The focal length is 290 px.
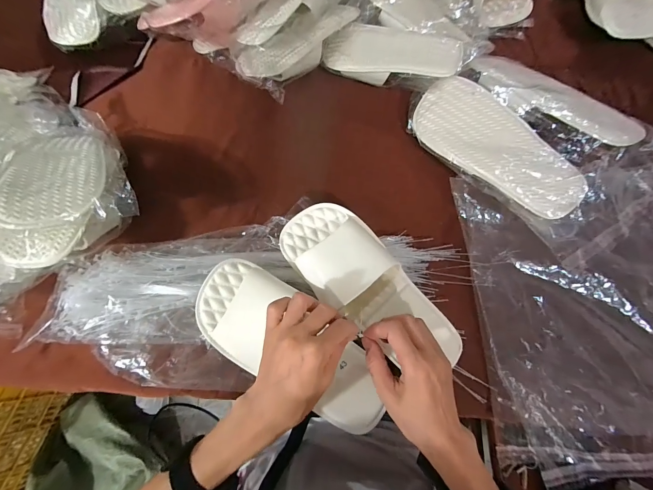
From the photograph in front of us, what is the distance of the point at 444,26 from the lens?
51.7 centimetres

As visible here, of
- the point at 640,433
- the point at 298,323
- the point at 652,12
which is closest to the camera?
the point at 298,323

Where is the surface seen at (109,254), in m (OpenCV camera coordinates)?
(-0.299, 0.014, 0.394)

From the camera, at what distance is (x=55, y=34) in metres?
0.54

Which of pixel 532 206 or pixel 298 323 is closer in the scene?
pixel 298 323

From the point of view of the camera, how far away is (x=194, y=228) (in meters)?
0.43

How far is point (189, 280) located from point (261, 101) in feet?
1.11

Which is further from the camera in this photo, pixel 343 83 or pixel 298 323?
pixel 343 83

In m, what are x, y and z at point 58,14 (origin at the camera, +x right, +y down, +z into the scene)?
(-0.515, -0.443, 0.549)

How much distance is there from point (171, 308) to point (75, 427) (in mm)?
948

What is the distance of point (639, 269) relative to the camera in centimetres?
38.1

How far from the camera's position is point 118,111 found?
1.714ft

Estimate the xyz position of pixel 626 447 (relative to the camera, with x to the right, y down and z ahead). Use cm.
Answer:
(33.9, 22.9, 32.3)

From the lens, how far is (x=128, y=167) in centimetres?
47.6

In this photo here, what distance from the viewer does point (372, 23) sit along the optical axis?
50.6cm

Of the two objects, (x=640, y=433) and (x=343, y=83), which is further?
(x=343, y=83)

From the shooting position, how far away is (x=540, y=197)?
15.21 inches

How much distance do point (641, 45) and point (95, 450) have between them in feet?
5.54

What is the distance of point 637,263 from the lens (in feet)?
1.27

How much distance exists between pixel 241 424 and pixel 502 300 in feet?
1.14

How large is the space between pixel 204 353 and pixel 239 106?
41.9 centimetres

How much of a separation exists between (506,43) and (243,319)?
2.327 ft

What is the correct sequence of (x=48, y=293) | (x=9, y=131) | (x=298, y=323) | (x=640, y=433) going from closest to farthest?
(x=298, y=323), (x=640, y=433), (x=48, y=293), (x=9, y=131)
